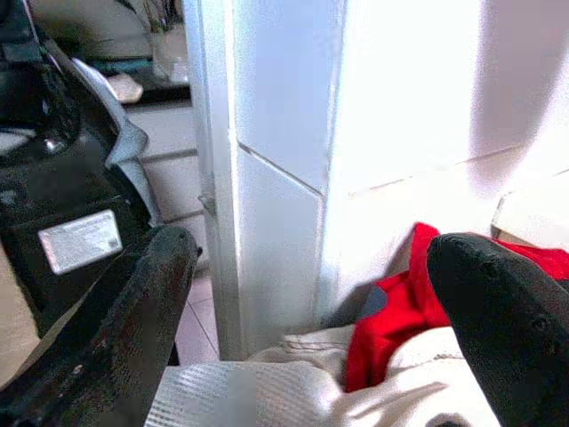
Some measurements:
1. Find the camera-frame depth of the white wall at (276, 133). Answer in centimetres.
23.2
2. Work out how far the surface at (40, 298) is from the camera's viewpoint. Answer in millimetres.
347
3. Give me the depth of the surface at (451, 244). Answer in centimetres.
9.2
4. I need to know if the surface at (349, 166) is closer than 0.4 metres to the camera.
Yes.
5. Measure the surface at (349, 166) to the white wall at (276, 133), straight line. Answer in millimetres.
57
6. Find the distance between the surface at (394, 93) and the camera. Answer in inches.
7.8
